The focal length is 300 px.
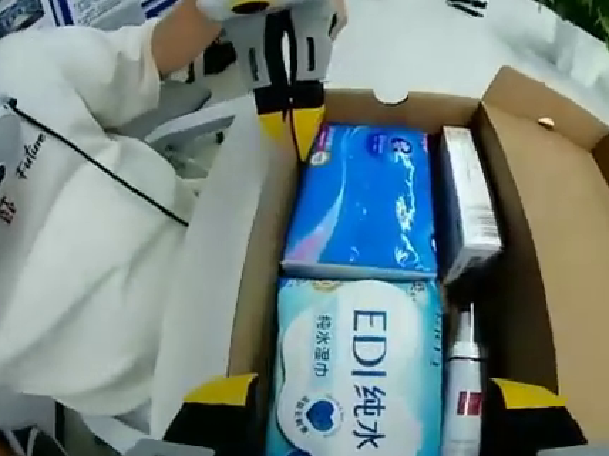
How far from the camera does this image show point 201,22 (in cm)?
29.7

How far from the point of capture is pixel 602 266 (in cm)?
12.5

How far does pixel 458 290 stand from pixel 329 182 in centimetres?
12.8

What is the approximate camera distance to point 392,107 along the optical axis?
0.224 meters

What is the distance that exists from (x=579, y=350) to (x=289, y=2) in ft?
0.848

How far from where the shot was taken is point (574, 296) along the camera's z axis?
0.365ft

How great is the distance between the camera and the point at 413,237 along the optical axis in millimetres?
179

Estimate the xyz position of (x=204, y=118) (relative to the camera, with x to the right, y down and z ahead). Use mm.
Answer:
(-193, -202, 512)

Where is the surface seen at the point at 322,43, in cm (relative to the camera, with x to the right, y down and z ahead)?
(0.6, -13.0, 18.2)

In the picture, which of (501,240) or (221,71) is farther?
(221,71)

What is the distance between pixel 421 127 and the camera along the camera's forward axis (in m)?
0.232

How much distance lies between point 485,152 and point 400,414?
19.0 cm

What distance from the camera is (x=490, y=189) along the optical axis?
178 mm

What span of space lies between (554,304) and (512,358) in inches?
1.73

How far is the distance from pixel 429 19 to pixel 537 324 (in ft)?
2.411

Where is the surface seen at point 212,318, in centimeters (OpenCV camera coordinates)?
(-7.7, 7.2, 22.9)

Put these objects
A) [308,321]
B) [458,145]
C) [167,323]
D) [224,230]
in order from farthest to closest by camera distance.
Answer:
1. [224,230]
2. [167,323]
3. [458,145]
4. [308,321]

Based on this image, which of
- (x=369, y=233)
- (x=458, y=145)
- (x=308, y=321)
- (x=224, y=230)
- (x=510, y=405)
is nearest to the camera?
(x=510, y=405)

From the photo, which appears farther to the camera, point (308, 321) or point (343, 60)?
point (343, 60)

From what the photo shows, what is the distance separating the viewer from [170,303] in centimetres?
24.2

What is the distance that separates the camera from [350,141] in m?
0.229

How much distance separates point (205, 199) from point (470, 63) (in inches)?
18.77

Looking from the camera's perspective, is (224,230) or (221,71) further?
(221,71)
